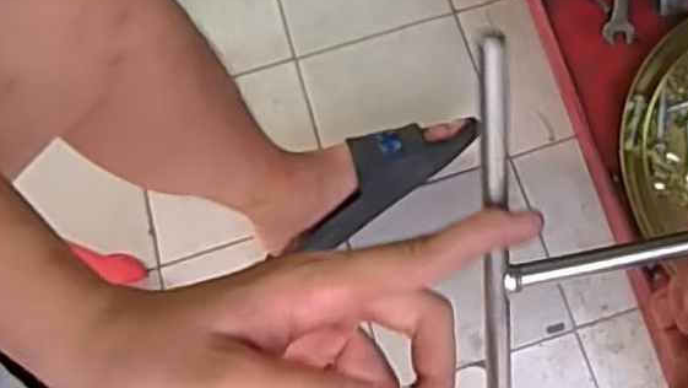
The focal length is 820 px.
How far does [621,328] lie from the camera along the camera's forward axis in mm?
820

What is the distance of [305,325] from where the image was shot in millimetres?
292

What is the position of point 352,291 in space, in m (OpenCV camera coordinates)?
(0.004, 0.033, 0.287)

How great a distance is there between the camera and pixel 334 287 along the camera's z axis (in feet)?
0.937

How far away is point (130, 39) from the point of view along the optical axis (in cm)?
45.9

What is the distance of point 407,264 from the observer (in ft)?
0.917

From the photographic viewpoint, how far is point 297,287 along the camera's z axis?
0.286 metres

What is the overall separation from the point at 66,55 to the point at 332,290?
0.219m

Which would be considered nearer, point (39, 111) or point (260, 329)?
point (260, 329)

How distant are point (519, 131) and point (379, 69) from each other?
18.6cm

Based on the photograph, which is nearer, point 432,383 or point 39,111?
point 432,383

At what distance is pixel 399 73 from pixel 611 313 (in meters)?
0.372

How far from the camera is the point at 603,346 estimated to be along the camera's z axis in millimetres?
818

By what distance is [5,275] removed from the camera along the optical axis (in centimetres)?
30.9

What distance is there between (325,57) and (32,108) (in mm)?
574

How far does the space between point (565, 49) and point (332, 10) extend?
1.520ft

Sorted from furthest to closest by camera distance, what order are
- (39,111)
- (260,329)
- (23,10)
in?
1. (39,111)
2. (23,10)
3. (260,329)

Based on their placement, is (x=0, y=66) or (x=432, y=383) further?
(x=0, y=66)

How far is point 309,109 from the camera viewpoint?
3.214ft

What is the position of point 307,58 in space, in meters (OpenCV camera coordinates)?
(-0.042, -0.163, 0.983)

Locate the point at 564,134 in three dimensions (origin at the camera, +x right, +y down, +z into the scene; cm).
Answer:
(24.9, -6.7, 89.8)

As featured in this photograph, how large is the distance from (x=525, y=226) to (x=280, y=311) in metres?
0.087

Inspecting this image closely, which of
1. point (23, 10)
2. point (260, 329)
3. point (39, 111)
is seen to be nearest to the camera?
point (260, 329)
